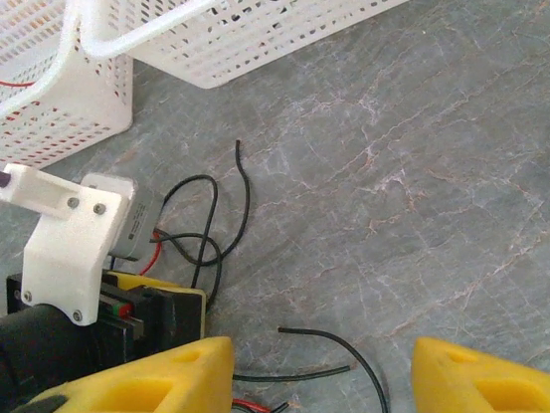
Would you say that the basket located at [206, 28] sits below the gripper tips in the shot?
No.
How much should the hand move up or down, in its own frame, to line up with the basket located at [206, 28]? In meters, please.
Up: 0.068 m.
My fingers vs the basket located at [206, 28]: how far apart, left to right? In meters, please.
Left: 0.083 m.
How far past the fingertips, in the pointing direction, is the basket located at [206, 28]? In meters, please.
0.237 m.
